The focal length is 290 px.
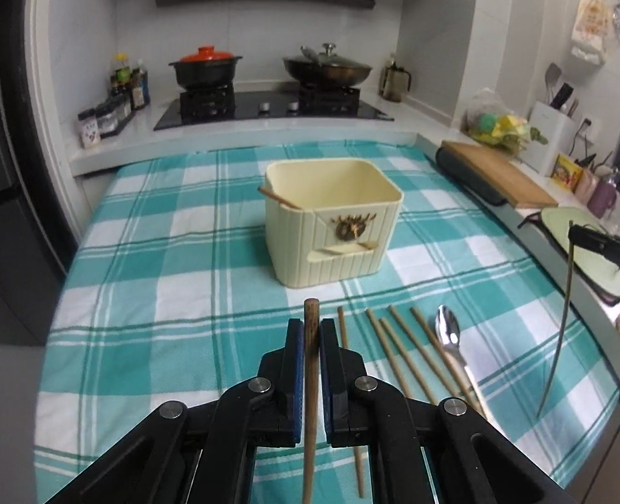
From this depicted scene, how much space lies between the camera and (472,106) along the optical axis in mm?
821

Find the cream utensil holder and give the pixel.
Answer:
(334, 221)

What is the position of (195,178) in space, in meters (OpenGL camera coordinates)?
(-0.245, 0.159, -0.572)

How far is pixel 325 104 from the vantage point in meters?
0.878

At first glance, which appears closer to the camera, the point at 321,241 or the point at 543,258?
the point at 321,241

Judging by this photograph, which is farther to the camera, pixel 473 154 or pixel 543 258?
pixel 473 154

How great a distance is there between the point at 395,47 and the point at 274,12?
0.577m

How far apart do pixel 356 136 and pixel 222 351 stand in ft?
2.182

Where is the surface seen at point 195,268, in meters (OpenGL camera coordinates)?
(-0.160, -0.023, -0.382)

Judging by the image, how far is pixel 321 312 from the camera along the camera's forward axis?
349 millimetres

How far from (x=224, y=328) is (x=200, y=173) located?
401mm

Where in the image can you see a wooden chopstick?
(310,412)

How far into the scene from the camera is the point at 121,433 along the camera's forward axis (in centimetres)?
20.2

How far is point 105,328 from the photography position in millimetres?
289

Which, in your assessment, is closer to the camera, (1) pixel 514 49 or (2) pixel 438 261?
(2) pixel 438 261

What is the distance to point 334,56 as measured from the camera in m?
0.821

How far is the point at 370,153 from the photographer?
72.8 cm

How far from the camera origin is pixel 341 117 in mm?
794

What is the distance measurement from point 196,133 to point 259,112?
0.726ft

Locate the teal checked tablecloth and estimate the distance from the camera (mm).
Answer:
(162, 272), 370 mm

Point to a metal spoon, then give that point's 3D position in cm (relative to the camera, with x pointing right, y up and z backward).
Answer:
(448, 335), at (17.2, -10.3, -31.6)
